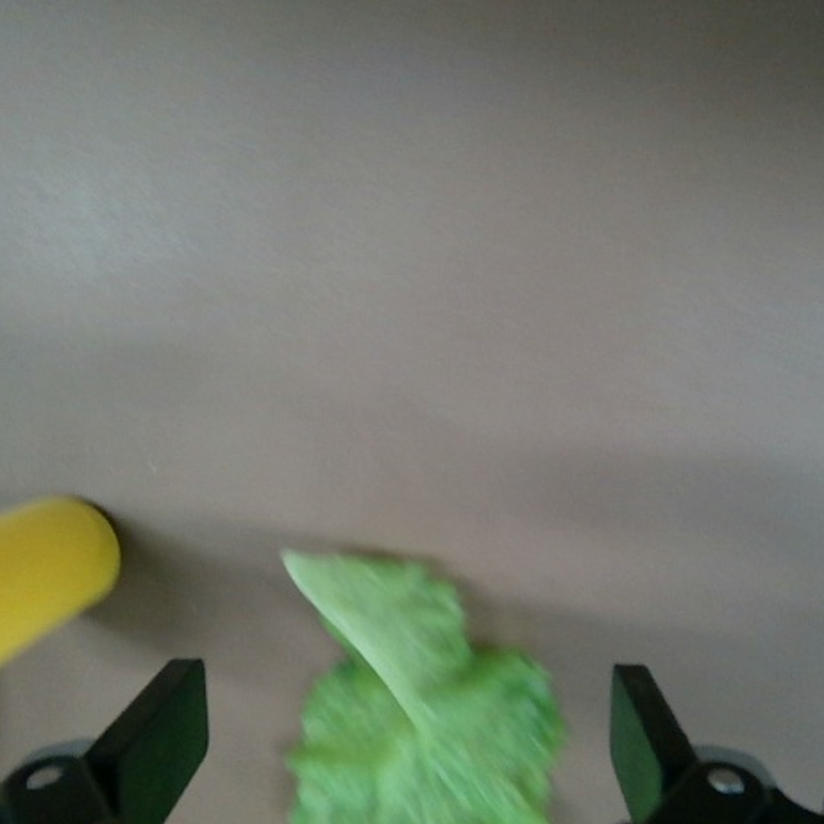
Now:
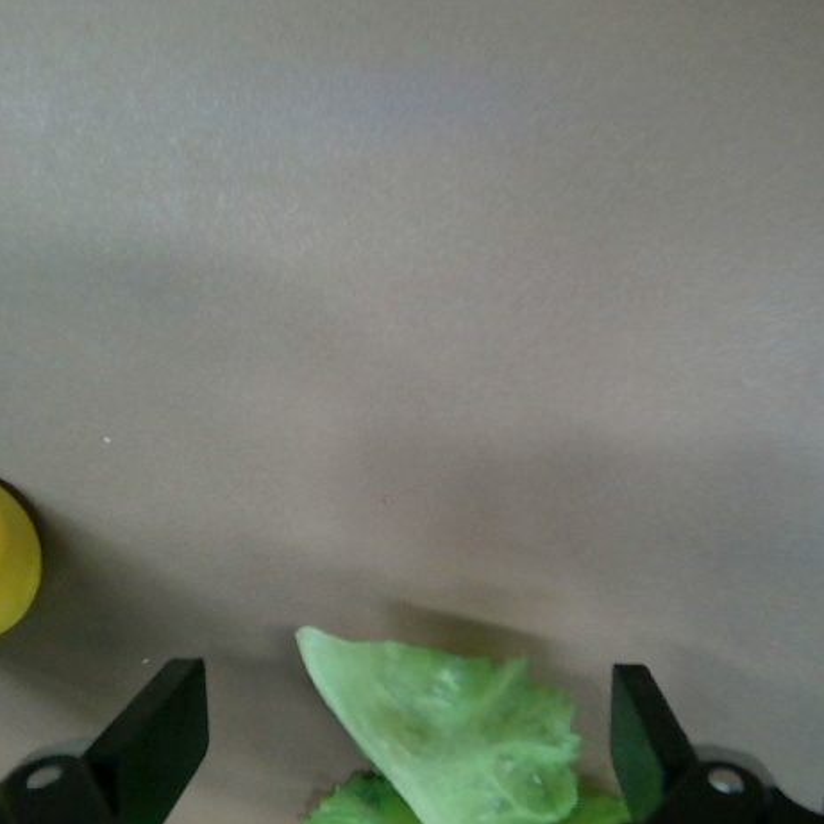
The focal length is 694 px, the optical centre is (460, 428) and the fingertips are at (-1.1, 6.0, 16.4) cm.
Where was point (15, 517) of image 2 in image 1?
[102, 522]
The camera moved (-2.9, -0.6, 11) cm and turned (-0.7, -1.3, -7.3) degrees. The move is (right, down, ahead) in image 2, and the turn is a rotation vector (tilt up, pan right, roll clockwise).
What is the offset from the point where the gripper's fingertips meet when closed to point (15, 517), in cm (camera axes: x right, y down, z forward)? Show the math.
Same point in image 1: (102, 522)
Lens distortion: small
With the camera's turn undone = (102, 522) rotated by (0.7, 1.3, 7.3) degrees = (114, 468)
Parallax in x = 114 - 15 = 99 px
Pixels from centre = 114 - 460 = -346 px
Depth = (focal length * move right - pixels from centre * move ahead) / parallax = (694 * (-2.9) - (-346) * 11) / 99 = (-2012.6 - (-3806)) / 99 = 1793.4 / 99 = 18.1 cm
Right of the camera = (x - centre x) * depth / focal length = (15 - 460) * 18.1 / 694 = -11.6 cm
Down from the camera = (y - centre y) * depth / focal length = (517 - 428) * 18.1 / 694 = 2.3 cm
Offset = (right, down, depth) - fingertips = (-11.6, 2.3, 18.1) - (-1.1, 6.0, 16.4) = (-10.5, -3.7, 1.7) cm
Would the fingertips close on that exact spot? no
